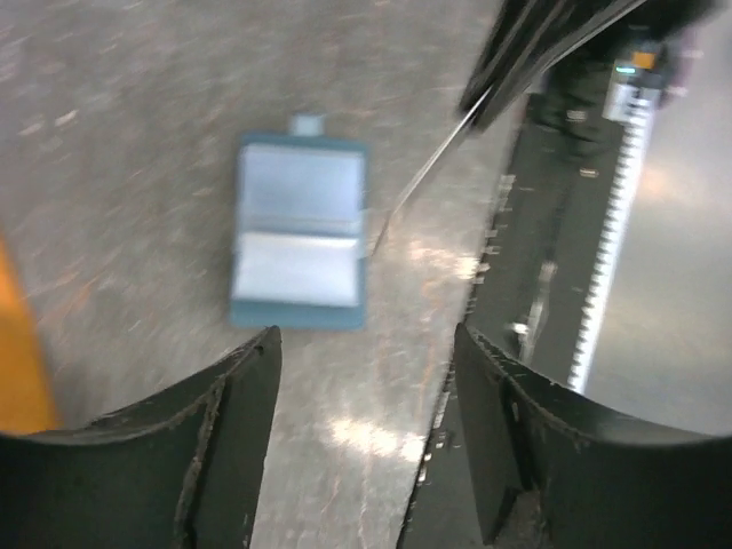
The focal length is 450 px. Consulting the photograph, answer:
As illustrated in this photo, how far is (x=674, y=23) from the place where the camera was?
0.330 m

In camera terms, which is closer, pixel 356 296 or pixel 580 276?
pixel 356 296

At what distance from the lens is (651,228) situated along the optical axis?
0.435m

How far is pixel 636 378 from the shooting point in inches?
16.64

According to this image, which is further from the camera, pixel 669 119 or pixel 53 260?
pixel 669 119

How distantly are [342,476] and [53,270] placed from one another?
0.905ft

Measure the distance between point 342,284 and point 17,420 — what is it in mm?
228

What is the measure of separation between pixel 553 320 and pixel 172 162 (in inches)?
13.94

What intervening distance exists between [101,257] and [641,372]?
48.3cm

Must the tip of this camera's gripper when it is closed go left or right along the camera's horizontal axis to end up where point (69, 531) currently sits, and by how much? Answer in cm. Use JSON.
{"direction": "left", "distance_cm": 3.1}

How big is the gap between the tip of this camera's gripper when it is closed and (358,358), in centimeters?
23.2

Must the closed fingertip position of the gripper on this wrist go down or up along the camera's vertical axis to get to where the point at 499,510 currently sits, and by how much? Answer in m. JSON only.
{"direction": "down", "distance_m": 0.027}

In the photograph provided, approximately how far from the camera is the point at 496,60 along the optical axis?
131mm

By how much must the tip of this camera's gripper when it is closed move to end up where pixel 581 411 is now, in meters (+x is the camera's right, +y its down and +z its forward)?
(0.038, 0.004, -0.072)

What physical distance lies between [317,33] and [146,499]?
401mm

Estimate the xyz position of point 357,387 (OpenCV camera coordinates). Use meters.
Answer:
(-0.013, 0.093, 0.374)

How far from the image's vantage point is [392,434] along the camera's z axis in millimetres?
378

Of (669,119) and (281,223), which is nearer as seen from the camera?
(281,223)

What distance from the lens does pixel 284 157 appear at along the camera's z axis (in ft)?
1.179

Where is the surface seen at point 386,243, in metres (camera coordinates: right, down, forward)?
(0.011, -0.028, 0.385)

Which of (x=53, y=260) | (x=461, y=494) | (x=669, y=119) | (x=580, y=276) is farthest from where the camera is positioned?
(x=669, y=119)

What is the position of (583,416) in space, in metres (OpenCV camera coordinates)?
(0.035, 0.023, 0.073)

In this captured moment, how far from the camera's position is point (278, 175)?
358mm

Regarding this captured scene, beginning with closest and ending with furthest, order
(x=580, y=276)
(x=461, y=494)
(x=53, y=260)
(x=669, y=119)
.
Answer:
(x=53, y=260) < (x=461, y=494) < (x=580, y=276) < (x=669, y=119)

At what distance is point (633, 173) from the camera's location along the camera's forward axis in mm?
435

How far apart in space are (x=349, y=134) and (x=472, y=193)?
12.2cm

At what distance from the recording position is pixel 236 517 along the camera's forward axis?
0.307ft
